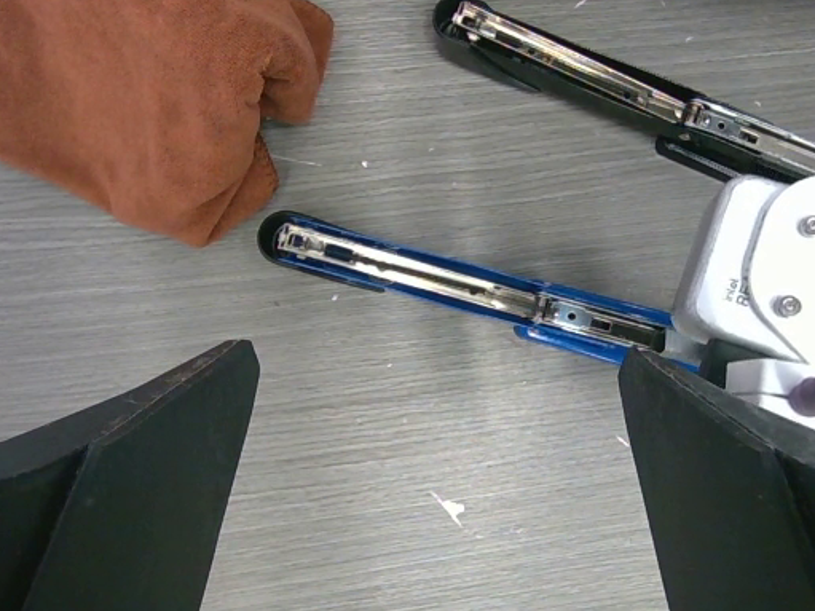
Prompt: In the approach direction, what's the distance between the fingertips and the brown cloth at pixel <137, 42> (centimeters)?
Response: 15.2 centimeters

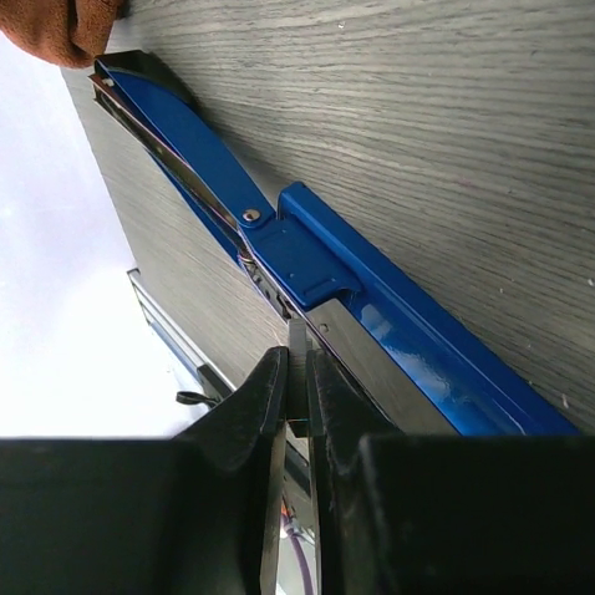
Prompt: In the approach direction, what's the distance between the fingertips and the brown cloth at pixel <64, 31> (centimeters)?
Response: 16.3 centimeters

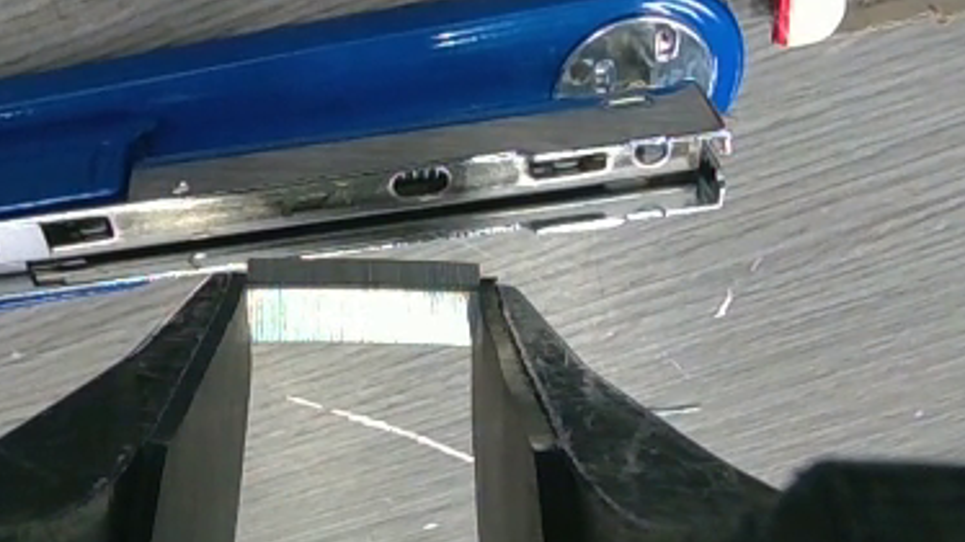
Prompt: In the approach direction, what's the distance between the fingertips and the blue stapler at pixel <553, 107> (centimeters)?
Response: 3.4 centimeters

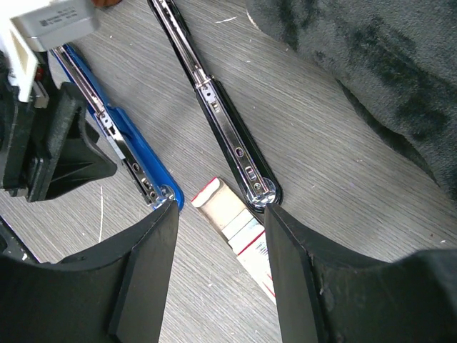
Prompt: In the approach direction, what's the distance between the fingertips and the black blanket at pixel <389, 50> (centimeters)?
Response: 6.9 centimeters

